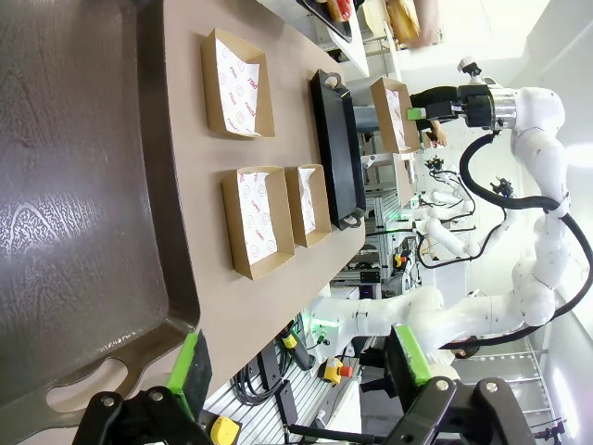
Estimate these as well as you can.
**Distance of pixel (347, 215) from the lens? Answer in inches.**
34.6 inches

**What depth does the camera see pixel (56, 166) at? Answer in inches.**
8.6 inches

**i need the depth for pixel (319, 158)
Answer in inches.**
29.2 inches

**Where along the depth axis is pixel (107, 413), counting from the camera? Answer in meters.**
0.076 meters

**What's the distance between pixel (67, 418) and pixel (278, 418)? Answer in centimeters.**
70.8 centimeters

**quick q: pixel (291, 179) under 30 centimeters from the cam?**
No

